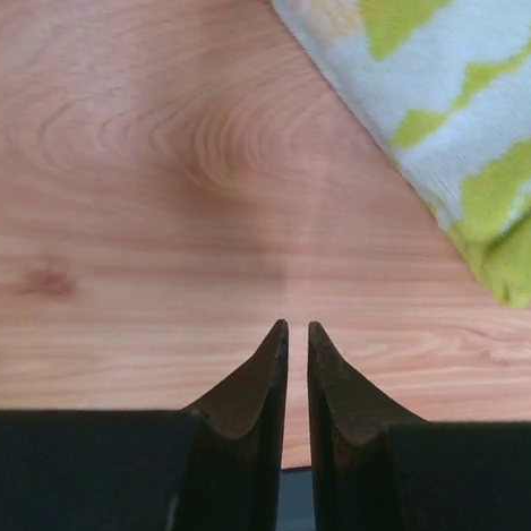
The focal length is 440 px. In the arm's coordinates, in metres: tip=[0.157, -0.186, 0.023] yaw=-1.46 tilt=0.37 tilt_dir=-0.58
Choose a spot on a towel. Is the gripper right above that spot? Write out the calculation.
Towel: pixel (511, 108)
Where the gripper would land: (284, 300)
Error right in the image ≈ 0.063 m
Error up in the image ≈ 0.070 m
Image right, in the arm's axes = (cos(yaw), sin(yaw)) = (cos(-1.46), sin(-1.46)) = (0.111, -0.994)
Image up, in the arm's axes = (-sin(yaw), cos(yaw)) = (0.994, 0.111)
Move = error right × image right + error up × image up = 0.063 × (0.111, -0.994) + 0.070 × (0.994, 0.111) = (0.077, -0.055) m
Target = tip + move = (0.157, -0.186) + (0.077, -0.055) = (0.234, -0.241) m
Distance to move = √(0.077² + (-0.055)²) = 0.095 m
Lined up (within 0.02 m)? 0.095 ≥ 0.02, so no
